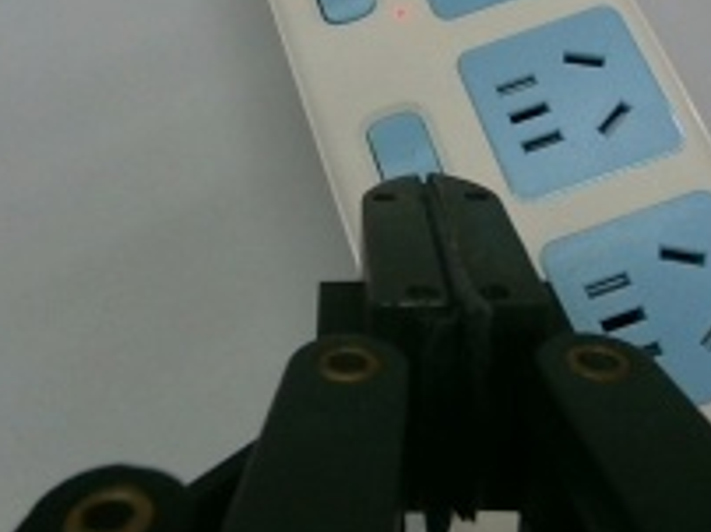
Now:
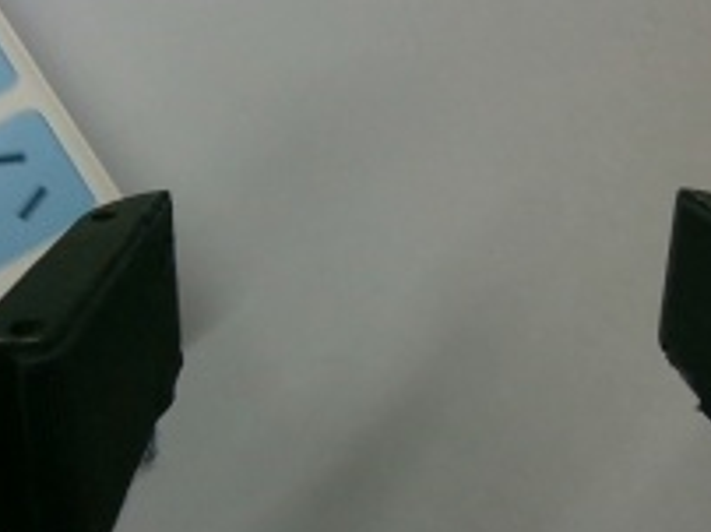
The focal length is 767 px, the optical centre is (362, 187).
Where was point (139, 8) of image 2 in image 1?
out of view
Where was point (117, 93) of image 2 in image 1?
[704, 119]
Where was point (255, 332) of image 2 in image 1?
out of view
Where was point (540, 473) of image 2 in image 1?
out of view
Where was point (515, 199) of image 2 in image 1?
out of view
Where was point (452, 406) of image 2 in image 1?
out of view
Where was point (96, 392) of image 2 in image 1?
on the gripper
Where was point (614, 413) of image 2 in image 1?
out of view
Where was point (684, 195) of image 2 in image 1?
on the gripper
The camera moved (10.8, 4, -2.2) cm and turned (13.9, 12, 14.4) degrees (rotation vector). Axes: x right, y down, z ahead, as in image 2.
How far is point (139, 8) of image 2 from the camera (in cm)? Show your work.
Match in image 1: out of view, so can't triangulate
Estimated depth ~ 23.0 cm
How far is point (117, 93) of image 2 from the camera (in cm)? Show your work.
Match in image 1: (704, 119)
Lens distortion: small
Corrected for the turn = (704, 119) rotated by (-13.9, -12, -14.4) degrees = (523, 245)
Parallax in x = 523 - 117 = 406 px
Pixels from centre = 523 - 362 = 161 px
Depth = (focal length * move right - pixels from centre * move ahead) / parallax = (767 * 10.8 - 161 * (-2.2)) / 406 = (8283.6 - (-354.2)) / 406 = 8637.8 / 406 = 21.3 cm
